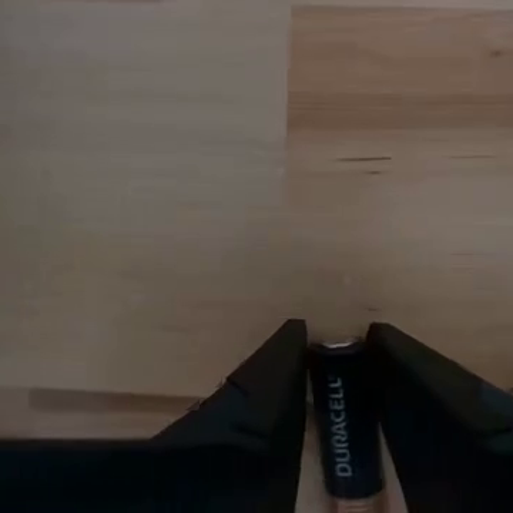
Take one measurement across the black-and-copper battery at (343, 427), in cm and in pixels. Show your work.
True span: about 1.2 cm
Endpoints: (318, 431), (378, 424)
Span in the image = sqrt((378 - 318)^2 + (431 - 424)^2) = 60 px
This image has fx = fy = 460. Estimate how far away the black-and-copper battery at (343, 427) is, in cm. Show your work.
Distance from the camera = focal length * true span / span in the image = 460 * 1.2 / 60 = 9.2 cm
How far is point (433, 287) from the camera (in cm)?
10.2
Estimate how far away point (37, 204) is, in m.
0.105
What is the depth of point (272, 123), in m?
0.101
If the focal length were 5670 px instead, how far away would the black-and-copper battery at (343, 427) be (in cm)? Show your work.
Distance from the camera = focal length * true span / span in the image = 5670 * 1.2 / 60 = 113.4 cm
